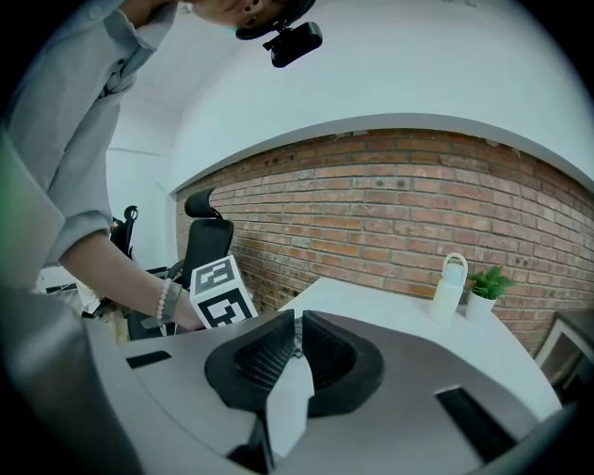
(1) Identify the one closer to the camera: the point at [399, 316] or the point at [388, 280].
Solution: The point at [399, 316].
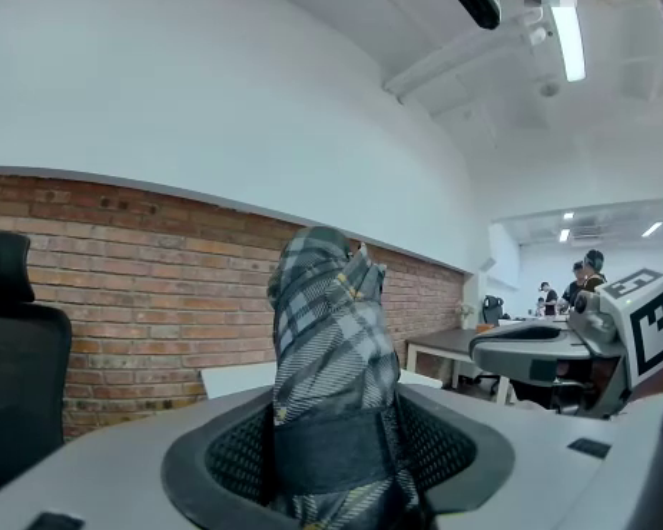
(2) Identify the one closer to the camera: the point at [403, 227] or the point at [450, 218].
Solution: The point at [403, 227].
